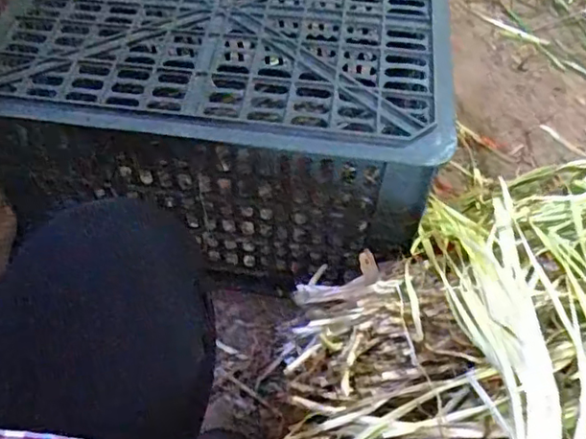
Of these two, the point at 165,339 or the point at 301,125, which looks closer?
the point at 301,125

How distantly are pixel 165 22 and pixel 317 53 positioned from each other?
0.553 feet

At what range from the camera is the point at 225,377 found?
2.339 ft

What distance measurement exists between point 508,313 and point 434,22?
0.306 m

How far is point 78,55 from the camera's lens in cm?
58.8

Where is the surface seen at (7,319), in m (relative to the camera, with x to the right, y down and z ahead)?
(-0.390, 0.136, 0.808)

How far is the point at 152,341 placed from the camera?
2.738ft

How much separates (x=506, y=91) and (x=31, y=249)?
0.770 meters

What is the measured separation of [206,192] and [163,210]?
0.295ft

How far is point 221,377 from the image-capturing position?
71.5 centimetres

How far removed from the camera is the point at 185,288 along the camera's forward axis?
800 mm

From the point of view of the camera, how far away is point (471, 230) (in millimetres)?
662

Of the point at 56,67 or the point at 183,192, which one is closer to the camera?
the point at 56,67

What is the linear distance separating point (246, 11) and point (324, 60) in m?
0.113

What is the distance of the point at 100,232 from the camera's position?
29.89 inches

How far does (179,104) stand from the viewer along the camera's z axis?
0.557 meters

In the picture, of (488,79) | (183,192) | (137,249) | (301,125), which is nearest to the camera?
(301,125)

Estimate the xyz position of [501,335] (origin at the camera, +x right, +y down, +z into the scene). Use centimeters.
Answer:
(17.1, 9.5, 52.6)

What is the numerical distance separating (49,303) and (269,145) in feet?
1.481

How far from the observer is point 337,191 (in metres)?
0.591

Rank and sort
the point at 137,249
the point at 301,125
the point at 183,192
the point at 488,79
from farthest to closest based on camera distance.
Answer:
the point at 488,79 > the point at 137,249 > the point at 183,192 > the point at 301,125

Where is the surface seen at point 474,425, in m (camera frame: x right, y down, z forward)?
(0.154, 0.174, 0.550)

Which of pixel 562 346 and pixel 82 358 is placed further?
pixel 82 358
